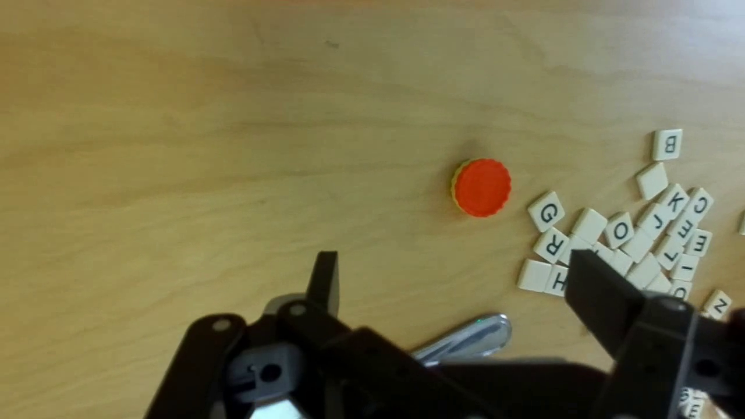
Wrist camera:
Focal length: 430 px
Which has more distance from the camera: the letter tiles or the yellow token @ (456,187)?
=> The letter tiles is further.
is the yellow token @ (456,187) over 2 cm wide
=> yes
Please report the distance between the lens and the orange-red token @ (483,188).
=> The depth is 22.9 cm.
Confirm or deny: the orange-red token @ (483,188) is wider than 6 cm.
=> no
